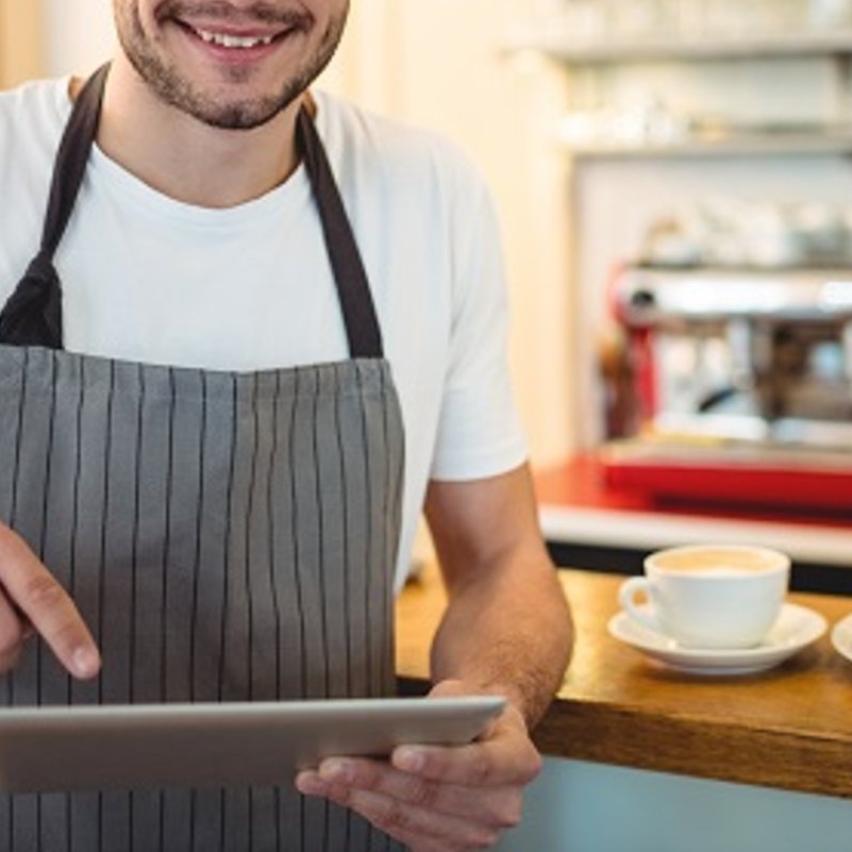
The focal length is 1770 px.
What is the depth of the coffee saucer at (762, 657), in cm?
174.8
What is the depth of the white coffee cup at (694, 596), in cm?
174.5
